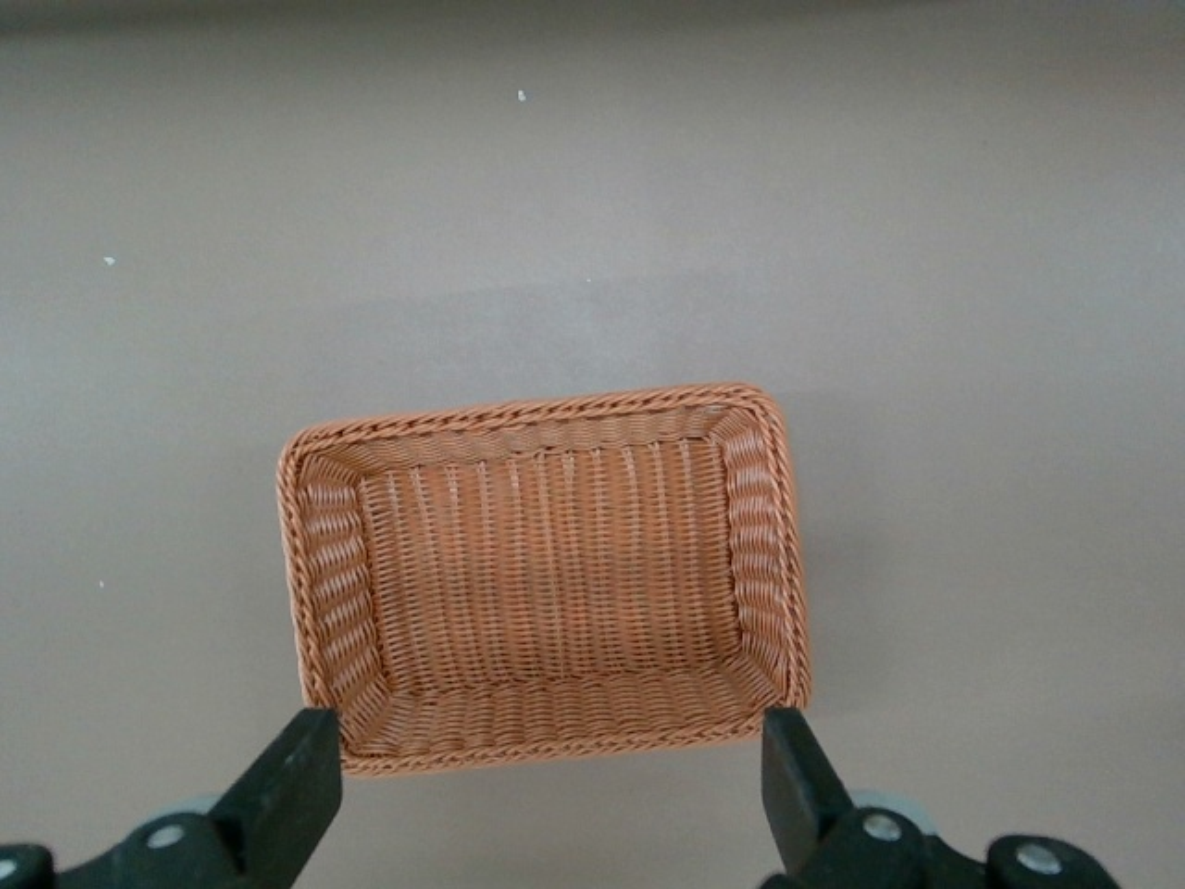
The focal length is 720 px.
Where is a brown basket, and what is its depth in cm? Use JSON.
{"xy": [528, 578], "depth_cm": 53.5}
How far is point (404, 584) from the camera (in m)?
0.535
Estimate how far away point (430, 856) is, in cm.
54.9
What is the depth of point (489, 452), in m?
0.519
